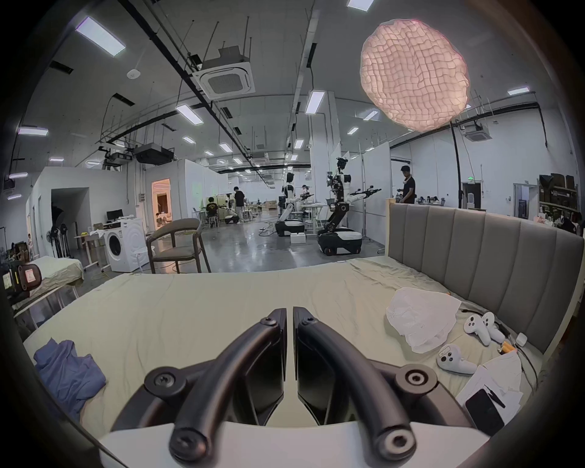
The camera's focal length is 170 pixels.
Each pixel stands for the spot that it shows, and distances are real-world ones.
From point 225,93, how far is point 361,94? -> 525 centimetres
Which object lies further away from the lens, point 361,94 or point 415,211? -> Point 361,94
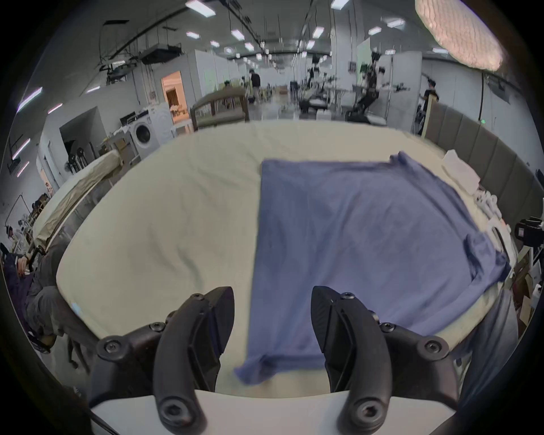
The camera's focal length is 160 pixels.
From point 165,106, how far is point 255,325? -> 328 centimetres
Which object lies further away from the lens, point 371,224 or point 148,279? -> Point 371,224
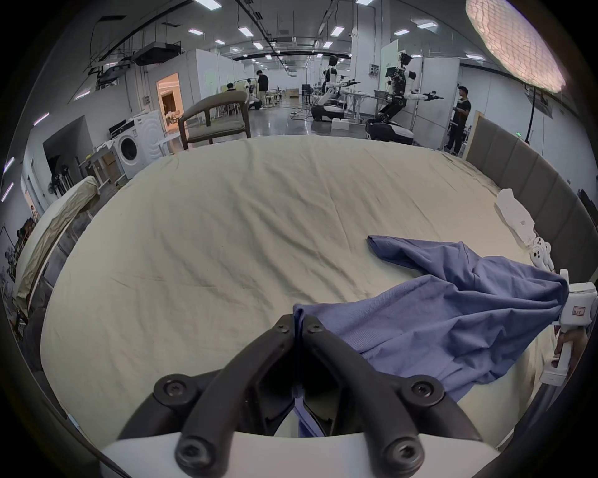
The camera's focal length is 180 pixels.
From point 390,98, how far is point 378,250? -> 274 centimetres
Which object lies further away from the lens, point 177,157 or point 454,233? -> Point 177,157
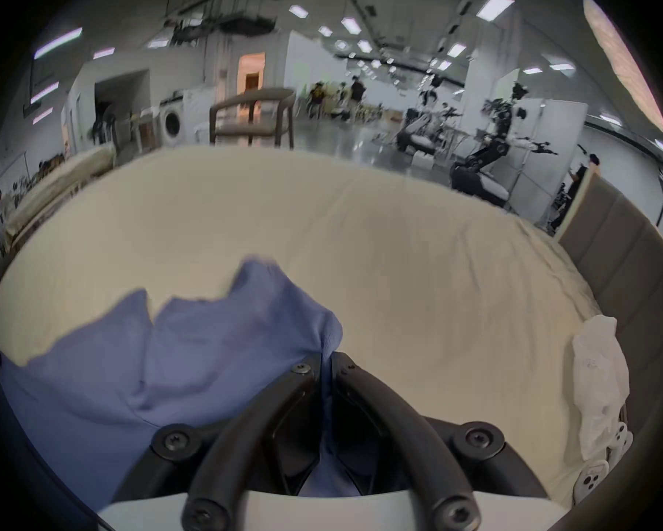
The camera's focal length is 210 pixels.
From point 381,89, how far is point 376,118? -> 105 centimetres
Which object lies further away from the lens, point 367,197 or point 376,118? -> Point 376,118
